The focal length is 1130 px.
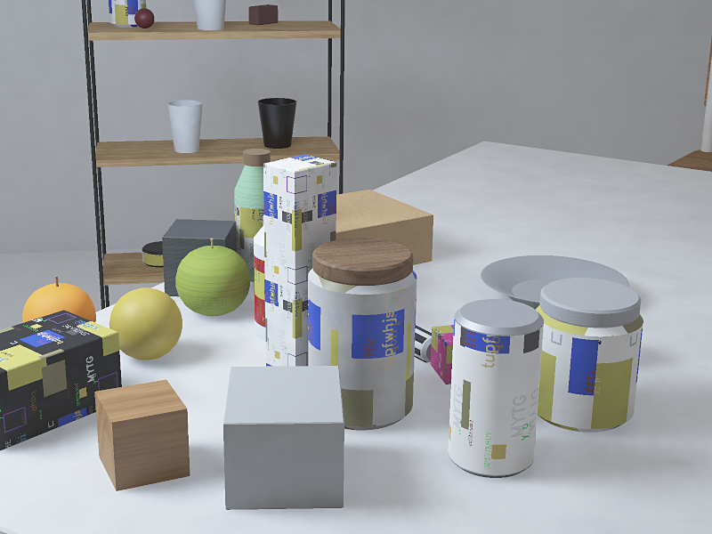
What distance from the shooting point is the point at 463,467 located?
85.1 centimetres

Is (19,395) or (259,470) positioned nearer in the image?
(259,470)

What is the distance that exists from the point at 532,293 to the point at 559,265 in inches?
2.97

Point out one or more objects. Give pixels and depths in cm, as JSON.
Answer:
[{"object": "box", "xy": [284, 438], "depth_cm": 78.3}, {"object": "cube", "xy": [142, 434], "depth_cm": 81.7}, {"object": "ball", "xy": [146, 323], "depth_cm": 100.8}, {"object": "can", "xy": [495, 387], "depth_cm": 81.9}]

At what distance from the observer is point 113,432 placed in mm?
807

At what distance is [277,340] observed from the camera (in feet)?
3.16

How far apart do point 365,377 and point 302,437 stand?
125 millimetres

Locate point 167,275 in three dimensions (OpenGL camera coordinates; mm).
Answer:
(-200, -9, -1196)

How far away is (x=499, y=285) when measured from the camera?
1219 millimetres

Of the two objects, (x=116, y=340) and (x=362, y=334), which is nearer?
(x=362, y=334)

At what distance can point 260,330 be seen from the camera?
3.585 feet

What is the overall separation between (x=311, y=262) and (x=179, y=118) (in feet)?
4.76

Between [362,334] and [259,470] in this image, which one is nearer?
[259,470]

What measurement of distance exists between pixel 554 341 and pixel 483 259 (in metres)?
0.44

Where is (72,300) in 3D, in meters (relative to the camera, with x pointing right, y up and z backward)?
(-0.261, -0.031, -1.039)

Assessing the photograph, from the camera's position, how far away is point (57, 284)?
1.05 m

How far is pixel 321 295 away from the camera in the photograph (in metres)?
0.89

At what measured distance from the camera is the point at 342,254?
90.3 centimetres
